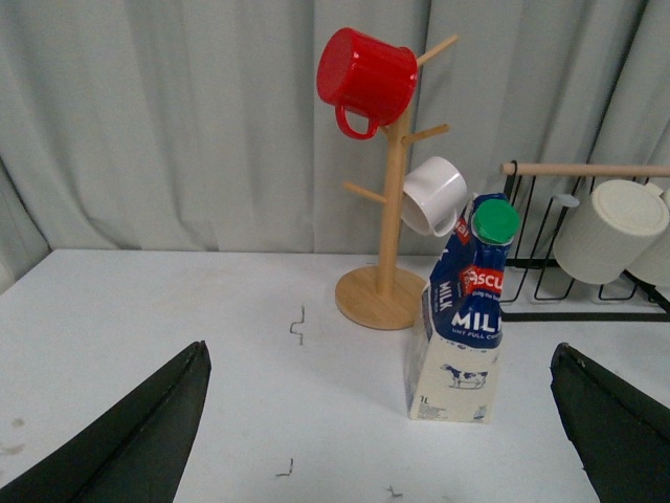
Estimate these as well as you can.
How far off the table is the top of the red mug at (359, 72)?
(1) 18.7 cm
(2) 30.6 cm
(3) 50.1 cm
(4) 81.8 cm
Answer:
(2) 30.6 cm
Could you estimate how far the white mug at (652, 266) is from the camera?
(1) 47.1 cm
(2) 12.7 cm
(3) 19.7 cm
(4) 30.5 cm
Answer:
(1) 47.1 cm
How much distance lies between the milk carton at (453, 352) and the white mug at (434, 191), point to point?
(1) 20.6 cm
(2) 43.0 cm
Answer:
(1) 20.6 cm
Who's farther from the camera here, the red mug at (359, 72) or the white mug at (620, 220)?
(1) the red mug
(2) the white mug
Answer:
(2) the white mug
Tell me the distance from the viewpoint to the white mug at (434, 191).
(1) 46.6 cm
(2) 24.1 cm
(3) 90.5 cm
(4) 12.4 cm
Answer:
(1) 46.6 cm
